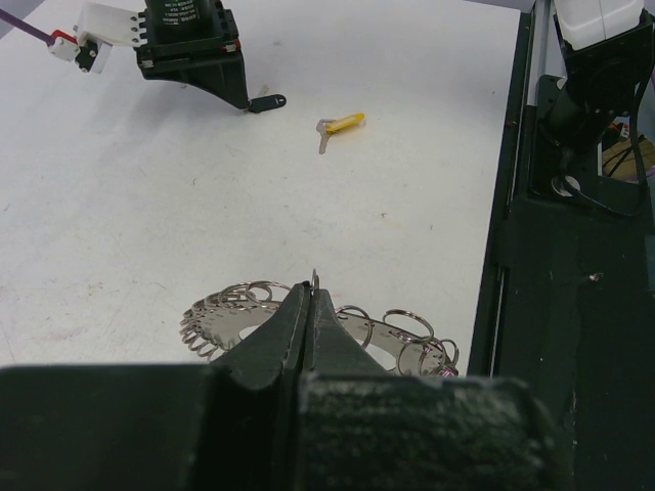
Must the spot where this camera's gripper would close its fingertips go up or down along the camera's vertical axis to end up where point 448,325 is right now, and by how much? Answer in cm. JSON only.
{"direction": "down", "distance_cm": 5.1}

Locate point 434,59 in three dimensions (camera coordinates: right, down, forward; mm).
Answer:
(147, -256, 537)

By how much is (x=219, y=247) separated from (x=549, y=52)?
513 millimetres

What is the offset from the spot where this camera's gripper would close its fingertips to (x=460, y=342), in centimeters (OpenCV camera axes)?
(12.4, 6.4, 20.4)

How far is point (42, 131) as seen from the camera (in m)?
0.478

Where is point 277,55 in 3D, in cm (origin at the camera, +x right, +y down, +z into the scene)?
(-6.4, -26.3, 54.2)

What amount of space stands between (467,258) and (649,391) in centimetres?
18.1

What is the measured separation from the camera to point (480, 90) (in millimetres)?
508

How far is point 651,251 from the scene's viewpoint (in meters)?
0.394

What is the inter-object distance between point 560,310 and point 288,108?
0.369 metres

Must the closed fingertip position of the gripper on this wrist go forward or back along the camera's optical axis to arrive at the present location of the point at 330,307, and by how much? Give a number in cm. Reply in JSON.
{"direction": "back", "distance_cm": 3.0}

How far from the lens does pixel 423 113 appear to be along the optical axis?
1.601 feet

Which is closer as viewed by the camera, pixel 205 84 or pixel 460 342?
pixel 460 342

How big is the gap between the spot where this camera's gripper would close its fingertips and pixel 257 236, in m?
0.266

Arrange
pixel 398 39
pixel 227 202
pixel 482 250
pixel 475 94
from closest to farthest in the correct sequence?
pixel 482 250 → pixel 227 202 → pixel 475 94 → pixel 398 39

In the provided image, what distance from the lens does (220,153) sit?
45.9 centimetres

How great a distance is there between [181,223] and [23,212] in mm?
174

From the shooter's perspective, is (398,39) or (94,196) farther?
(398,39)

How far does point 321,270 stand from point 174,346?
0.489ft

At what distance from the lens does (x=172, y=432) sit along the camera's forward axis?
31 millimetres

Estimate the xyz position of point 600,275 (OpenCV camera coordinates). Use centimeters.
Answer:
(26.3, 2.4, 38.1)

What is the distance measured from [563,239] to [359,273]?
21.0 cm

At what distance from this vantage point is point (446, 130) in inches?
18.66

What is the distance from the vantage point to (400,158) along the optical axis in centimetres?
45.4

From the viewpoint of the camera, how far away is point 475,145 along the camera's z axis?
0.463 metres

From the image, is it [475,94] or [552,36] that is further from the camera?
[552,36]

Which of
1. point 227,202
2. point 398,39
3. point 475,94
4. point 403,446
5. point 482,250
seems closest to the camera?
point 403,446
